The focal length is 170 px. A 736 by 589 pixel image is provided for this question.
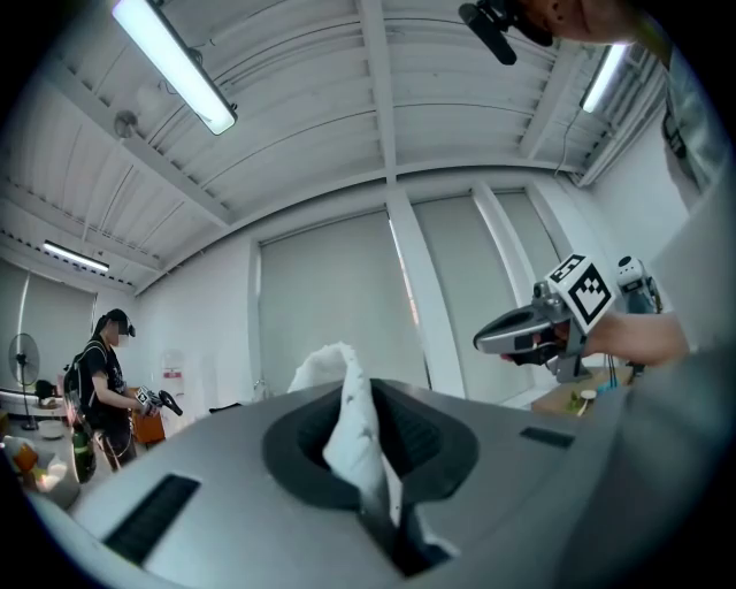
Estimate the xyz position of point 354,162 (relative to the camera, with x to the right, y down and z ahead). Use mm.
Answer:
(-136, -1351, 1522)

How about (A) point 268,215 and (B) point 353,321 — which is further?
(A) point 268,215

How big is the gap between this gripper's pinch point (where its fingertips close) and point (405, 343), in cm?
142.1

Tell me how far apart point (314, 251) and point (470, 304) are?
5.449 feet

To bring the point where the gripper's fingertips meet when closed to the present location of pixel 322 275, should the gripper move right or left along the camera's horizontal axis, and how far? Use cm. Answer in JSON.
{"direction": "left", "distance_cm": 46.9}

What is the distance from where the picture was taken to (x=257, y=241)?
6.279ft

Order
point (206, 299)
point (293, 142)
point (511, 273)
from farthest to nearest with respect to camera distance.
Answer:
point (206, 299) → point (511, 273) → point (293, 142)

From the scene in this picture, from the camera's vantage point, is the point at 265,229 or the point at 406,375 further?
the point at 265,229

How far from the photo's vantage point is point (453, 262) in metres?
1.577

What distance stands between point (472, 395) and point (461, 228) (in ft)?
5.371

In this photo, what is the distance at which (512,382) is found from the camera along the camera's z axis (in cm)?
120.6

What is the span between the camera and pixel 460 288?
150.5 centimetres

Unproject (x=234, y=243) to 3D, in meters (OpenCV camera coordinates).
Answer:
(-1.712, -0.657, 1.848)

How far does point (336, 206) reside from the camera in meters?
1.741

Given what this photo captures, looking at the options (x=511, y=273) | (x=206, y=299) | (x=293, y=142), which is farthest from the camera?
(x=206, y=299)

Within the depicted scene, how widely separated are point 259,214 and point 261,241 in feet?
1.268

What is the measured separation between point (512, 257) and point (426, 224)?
94.7cm

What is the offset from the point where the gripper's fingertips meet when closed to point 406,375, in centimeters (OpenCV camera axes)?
(31.7, 63.5, 126.5)

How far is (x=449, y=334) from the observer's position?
1.316m

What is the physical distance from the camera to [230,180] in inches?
51.28

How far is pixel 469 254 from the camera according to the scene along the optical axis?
1.576m

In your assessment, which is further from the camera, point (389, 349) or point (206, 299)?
point (206, 299)

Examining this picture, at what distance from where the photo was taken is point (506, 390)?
3.918 feet

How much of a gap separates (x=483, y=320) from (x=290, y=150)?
2355mm

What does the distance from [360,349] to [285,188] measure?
1.853 metres

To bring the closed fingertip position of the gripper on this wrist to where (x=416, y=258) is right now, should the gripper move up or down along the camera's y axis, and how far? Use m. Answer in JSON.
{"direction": "up", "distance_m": 0.384}

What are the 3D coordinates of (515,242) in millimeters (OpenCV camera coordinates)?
(1460, -520, 1374)
